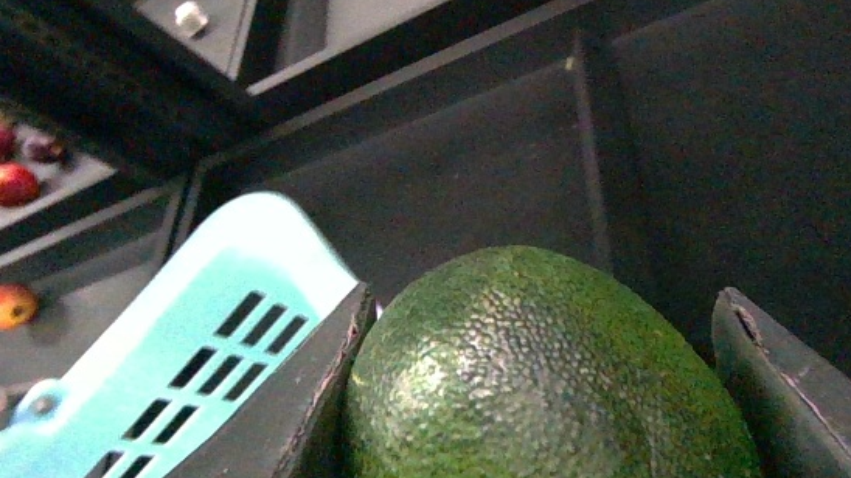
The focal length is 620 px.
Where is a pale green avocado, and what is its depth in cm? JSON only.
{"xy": [525, 402], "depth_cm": 6.7}
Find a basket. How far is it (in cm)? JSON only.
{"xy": [95, 435], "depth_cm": 26.6}
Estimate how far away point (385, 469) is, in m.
0.07
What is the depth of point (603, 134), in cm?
62.0
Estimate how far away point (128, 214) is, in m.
0.98
